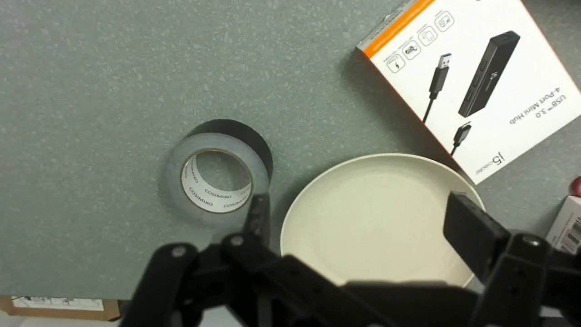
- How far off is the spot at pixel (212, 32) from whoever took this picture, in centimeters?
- about 35.2 cm
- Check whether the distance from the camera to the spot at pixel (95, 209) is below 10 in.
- no
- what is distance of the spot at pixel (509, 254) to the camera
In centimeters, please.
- about 10.2 cm
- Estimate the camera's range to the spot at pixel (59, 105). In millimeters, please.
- about 392 mm
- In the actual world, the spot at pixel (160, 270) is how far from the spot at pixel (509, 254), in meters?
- about 0.106 m
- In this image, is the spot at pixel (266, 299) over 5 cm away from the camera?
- yes
